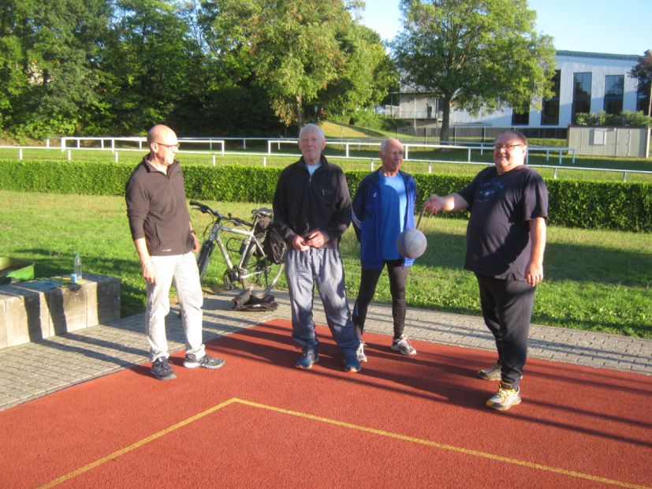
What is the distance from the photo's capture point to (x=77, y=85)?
50750 millimetres

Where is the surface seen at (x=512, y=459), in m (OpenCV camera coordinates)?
(1.20, 1.38, 4.15)

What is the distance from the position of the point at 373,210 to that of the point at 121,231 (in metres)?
9.15

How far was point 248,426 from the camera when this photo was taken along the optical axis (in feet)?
15.1

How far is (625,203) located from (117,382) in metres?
13.8

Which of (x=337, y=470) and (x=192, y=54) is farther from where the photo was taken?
(x=192, y=54)

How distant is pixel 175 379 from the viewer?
5.54m

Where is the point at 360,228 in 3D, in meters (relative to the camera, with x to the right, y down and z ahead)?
(0.32, -0.15, 6.02)

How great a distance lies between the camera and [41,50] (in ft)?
165

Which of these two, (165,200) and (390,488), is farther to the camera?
(165,200)

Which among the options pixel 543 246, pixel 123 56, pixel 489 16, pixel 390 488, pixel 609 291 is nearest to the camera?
pixel 390 488

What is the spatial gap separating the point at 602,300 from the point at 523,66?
133 ft

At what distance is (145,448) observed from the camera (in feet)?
14.0

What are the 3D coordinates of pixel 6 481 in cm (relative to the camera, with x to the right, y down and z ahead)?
(-189, 140, 383)

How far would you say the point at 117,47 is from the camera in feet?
181

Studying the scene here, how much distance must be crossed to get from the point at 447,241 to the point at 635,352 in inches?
268

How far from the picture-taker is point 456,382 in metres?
5.56

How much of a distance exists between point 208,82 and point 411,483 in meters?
56.0

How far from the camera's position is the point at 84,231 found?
1358cm

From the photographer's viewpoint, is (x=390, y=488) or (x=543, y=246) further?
(x=543, y=246)

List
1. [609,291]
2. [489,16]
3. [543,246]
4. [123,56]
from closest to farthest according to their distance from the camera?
[543,246], [609,291], [489,16], [123,56]

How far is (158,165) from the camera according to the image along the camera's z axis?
17.5ft

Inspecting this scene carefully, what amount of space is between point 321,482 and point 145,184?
2715mm
